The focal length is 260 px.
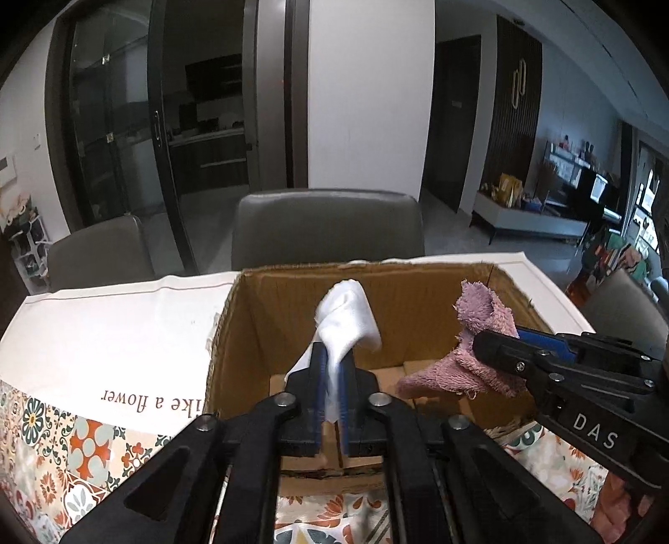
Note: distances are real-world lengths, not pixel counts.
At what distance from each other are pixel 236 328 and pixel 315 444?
0.399ft

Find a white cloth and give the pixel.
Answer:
(346, 317)

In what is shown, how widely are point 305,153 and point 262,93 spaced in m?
0.416

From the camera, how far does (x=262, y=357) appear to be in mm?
241

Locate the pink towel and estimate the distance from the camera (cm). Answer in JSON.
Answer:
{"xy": [468, 368], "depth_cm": 13.3}

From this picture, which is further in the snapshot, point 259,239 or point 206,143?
point 206,143

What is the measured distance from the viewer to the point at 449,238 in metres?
2.059

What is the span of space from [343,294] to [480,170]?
2548mm

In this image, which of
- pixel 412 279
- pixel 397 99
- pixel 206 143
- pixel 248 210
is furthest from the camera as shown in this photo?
pixel 206 143

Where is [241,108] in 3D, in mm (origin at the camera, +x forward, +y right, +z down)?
(2457, -1096, -2146)

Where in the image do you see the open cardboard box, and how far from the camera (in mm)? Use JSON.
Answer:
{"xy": [267, 317], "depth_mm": 217}

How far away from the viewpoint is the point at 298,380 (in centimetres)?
9.0

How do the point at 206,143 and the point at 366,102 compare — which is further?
the point at 206,143

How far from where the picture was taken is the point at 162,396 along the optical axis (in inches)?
9.49

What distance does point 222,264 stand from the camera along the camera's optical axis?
166.8 cm

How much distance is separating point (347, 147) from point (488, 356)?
1.142 metres

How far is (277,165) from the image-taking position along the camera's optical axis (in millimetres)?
1182

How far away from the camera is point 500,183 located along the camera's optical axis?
72.83 inches

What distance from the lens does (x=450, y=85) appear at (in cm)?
200.9

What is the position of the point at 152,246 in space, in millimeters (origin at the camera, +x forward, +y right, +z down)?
(1311, -1112, -238)
